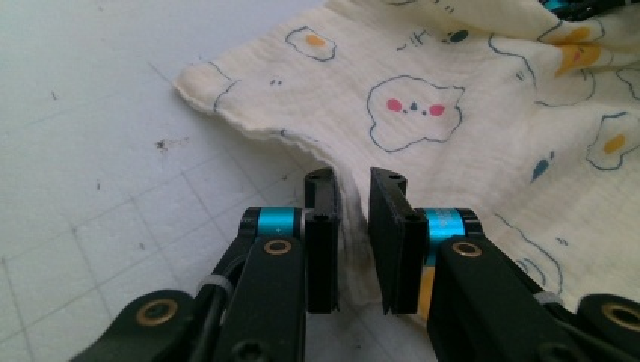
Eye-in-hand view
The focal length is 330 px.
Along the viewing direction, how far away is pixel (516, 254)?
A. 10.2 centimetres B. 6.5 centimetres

A.

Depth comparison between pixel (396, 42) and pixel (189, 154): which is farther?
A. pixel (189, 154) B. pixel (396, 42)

B.

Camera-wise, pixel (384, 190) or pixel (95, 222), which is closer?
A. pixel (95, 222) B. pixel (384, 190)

B.

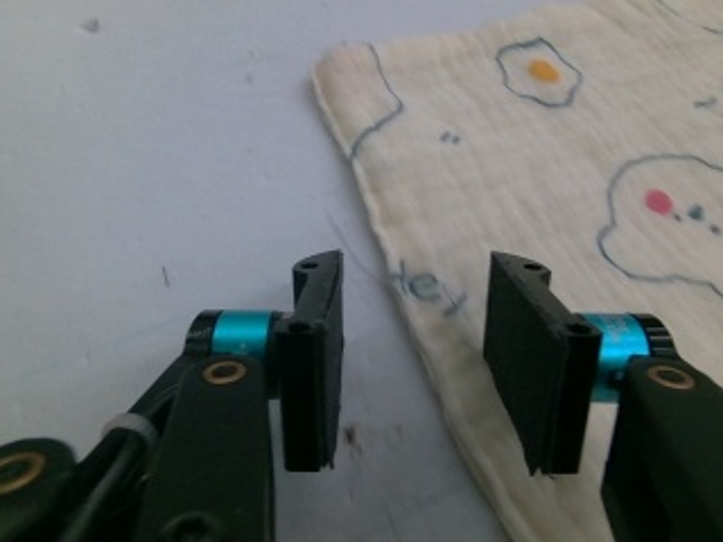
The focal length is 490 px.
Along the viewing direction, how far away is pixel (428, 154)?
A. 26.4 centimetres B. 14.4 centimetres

B.

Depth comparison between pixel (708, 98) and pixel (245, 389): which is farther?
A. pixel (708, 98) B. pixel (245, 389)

A.

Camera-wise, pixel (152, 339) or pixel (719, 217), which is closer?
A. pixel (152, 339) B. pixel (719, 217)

A.

